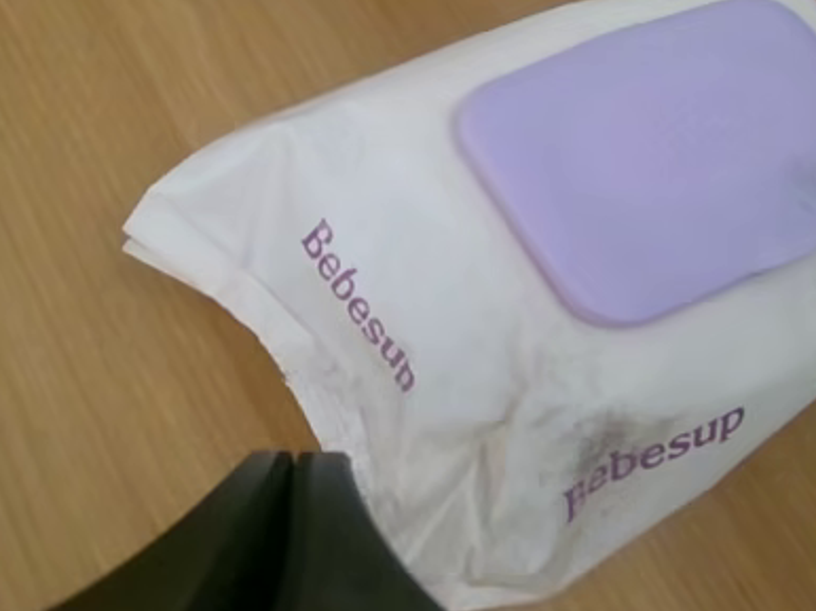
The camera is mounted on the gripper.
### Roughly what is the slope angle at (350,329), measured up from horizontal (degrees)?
roughly 68°

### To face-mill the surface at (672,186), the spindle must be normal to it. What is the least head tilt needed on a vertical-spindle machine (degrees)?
roughly 2°

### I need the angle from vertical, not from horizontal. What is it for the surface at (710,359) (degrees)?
roughly 65°

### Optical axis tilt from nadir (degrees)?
roughly 27°

